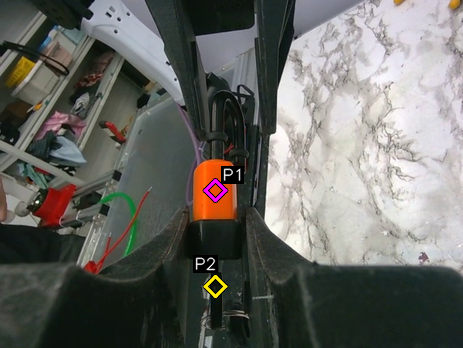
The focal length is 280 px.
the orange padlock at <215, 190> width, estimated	18 mm
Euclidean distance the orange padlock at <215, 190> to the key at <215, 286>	41 mm
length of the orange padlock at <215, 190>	26 mm
